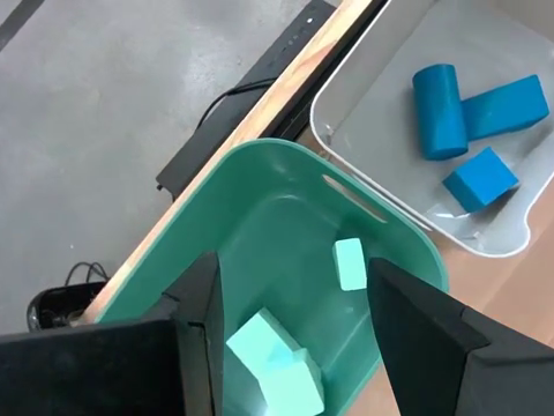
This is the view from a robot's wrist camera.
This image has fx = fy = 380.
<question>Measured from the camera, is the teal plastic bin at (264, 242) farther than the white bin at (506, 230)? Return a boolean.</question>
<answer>True</answer>
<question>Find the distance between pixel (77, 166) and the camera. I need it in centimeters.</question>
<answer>128</answer>
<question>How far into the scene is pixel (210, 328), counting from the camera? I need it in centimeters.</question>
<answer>7</answer>
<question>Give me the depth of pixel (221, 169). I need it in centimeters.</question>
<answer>22</answer>
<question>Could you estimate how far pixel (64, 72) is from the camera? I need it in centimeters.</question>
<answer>134</answer>
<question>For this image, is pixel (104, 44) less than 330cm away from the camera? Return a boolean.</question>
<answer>True</answer>
